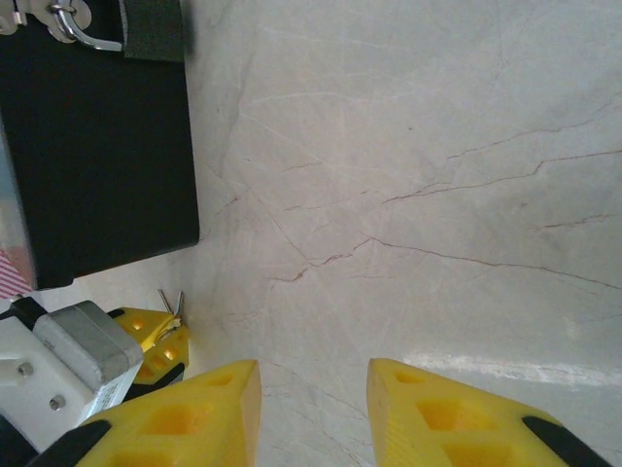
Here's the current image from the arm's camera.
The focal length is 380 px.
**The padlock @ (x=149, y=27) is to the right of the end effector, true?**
no

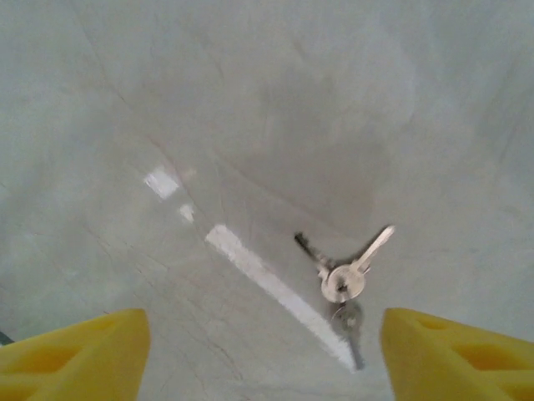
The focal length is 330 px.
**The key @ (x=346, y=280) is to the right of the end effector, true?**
yes

